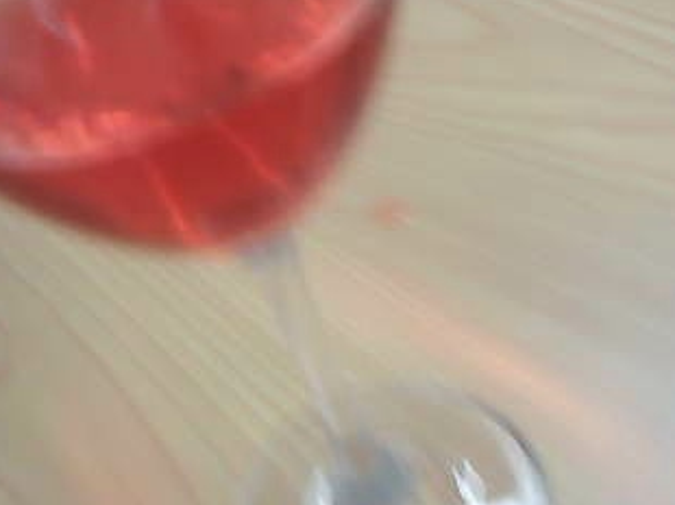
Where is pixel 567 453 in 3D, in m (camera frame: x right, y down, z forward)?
(0.054, 0.047, 0.230)

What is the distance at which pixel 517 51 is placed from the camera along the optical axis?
35.7cm

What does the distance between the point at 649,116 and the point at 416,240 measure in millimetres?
87

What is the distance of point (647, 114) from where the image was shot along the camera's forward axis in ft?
1.032

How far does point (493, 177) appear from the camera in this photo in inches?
12.17

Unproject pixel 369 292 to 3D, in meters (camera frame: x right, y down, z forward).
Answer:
(0.009, 0.012, 0.284)

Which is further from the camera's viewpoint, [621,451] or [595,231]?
[595,231]

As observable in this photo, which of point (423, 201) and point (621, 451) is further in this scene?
point (423, 201)

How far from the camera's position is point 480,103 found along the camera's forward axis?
0.339m

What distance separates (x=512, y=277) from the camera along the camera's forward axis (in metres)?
0.276

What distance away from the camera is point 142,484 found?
0.252 meters

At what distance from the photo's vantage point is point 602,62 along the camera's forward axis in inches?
13.41

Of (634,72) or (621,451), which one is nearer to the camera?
(621,451)

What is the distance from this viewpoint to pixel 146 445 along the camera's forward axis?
26.2 centimetres

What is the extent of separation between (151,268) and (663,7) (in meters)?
0.202

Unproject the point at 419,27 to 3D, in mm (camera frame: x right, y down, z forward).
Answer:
(32, -87, 384)

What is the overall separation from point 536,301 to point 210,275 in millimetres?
101

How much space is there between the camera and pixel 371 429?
24.8 cm

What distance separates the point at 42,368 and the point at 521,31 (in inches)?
8.09

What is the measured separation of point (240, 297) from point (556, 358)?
0.319 ft

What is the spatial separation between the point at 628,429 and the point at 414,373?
5.7cm
